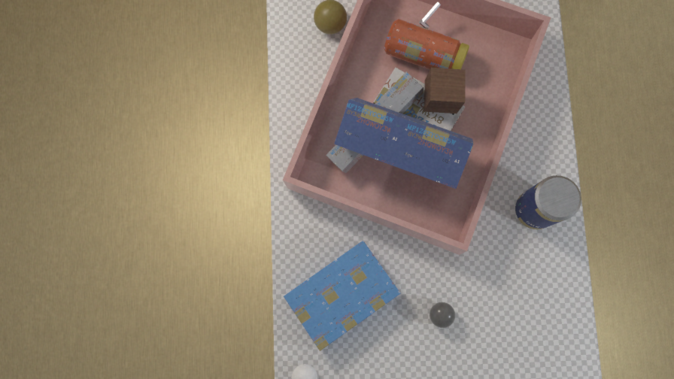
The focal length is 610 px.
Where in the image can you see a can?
[548, 202]

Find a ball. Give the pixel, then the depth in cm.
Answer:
(330,16), 101.3 cm

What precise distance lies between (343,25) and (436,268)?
0.434 meters

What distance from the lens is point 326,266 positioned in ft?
3.119

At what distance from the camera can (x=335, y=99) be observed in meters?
1.040

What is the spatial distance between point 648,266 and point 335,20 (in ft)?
3.817

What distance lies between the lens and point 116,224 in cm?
172.3

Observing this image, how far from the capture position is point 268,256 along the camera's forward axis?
1.692m

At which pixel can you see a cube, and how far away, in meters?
[444, 90], 0.941 meters

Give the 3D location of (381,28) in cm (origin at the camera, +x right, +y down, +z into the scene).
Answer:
(7.6, -27.8, 106.0)

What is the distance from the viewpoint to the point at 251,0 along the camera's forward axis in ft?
6.007

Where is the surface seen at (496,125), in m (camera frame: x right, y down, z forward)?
(0.267, -0.106, 1.022)

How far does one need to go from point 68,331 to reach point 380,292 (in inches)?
43.71

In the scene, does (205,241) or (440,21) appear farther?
(205,241)

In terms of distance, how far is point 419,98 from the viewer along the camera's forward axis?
1.001 m

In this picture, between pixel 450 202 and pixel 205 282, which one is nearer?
pixel 450 202

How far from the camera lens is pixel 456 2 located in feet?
3.363

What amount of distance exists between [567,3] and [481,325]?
120.9cm

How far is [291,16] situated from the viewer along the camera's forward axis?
107.3 centimetres

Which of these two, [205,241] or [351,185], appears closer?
[351,185]

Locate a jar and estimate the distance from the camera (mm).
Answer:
(424,46), 989 mm
